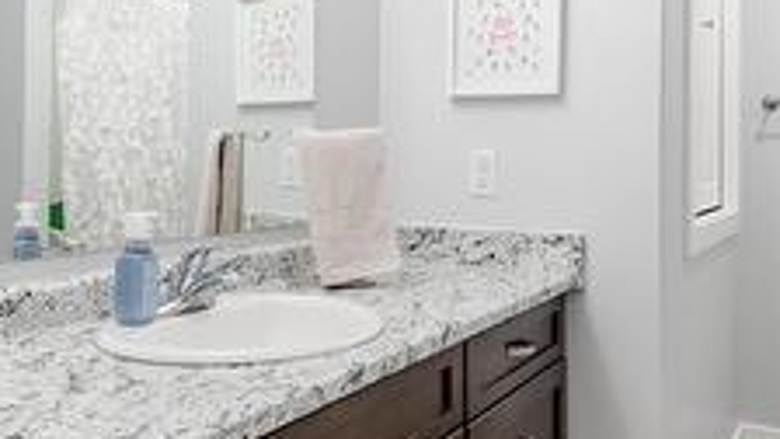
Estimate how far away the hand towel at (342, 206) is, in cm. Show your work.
Endpoints: (337, 128), (359, 284)
Real size ≈ 34.8 cm
Size in pixels = √((359 − 337)² + (284 − 128)²) = 158 px
Focal length ≈ 790 px
Distance = focal length × real size ÷ size in pixels = 790 × 34.8 ÷ 158 = 174.0 cm
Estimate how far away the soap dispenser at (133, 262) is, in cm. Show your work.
Endpoints: (136, 211), (135, 326)
Real size ≈ 19.0 cm
Size in pixels = √((136 − 135)² + (326 − 211)²) = 115 px
Distance = focal length × real size ÷ size in pixels = 790 × 19.0 ÷ 115 = 130.5 cm
